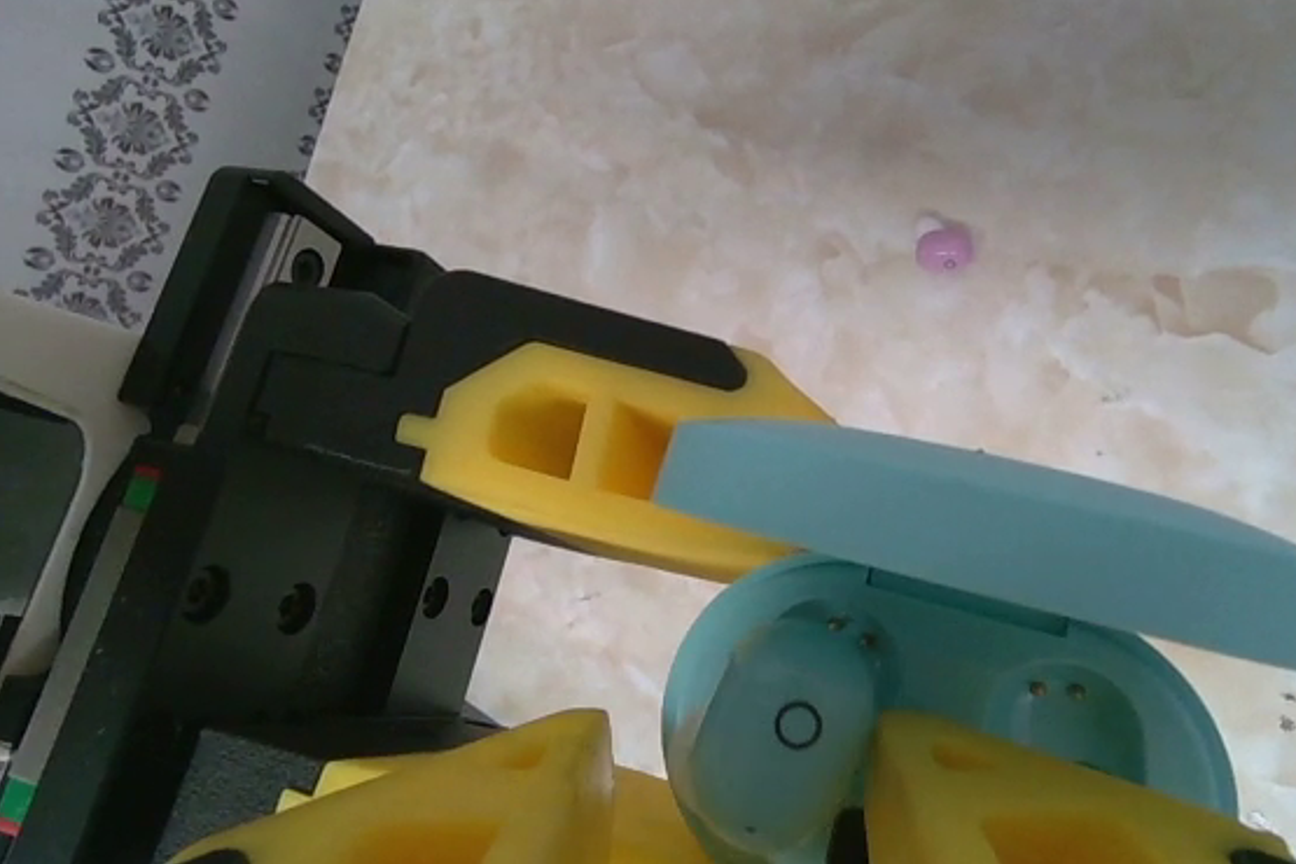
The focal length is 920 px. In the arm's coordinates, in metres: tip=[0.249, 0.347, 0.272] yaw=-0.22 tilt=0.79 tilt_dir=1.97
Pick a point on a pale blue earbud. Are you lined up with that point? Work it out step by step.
Pale blue earbud: at (792, 713)
Spot straight below the gripper: (739, 753)
Error right in the image: about 0.006 m
Error up in the image: about 0.004 m
Image right, in the arm's axes = (cos(yaw), sin(yaw)) = (cos(-0.22), sin(-0.22)) = (0.976, -0.218)
Image up, in the arm's axes = (-sin(yaw), cos(yaw)) = (0.218, 0.976)
Move = error right * image right + error up * image up = 0.006 * (0.976, -0.218) + 0.004 * (0.218, 0.976) = (0.007, 0.003) m
Target = tip + move = (0.249, 0.347) + (0.007, 0.003) = (0.256, 0.350) m
Length of the move = sqrt(0.007^2 + 0.003^2) = 0.008 m
Lined up (within 0.02 m)? 0.008 < 0.02, so yes
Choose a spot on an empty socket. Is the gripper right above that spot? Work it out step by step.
Empty socket: at (1065, 701)
Spot straight below the gripper: (739, 753)
Error right in the image: about 0.029 m
Error up in the image: about 0.004 m
Image right, in the arm's axes = (cos(yaw), sin(yaw)) = (cos(-0.22), sin(-0.22)) = (0.976, -0.218)
Image up, in the arm's axes = (-sin(yaw), cos(yaw)) = (0.218, 0.976)
Move = error right * image right + error up * image up = 0.029 * (0.976, -0.218) + 0.004 * (0.218, 0.976) = (0.029, -0.002) m
Target = tip + move = (0.249, 0.347) + (0.029, -0.002) = (0.278, 0.345) m
Length of the move = sqrt(0.029^2 + (-0.002)^2) = 0.029 m
Lined up (within 0.02 m)? 0.029 >= 0.02, so no
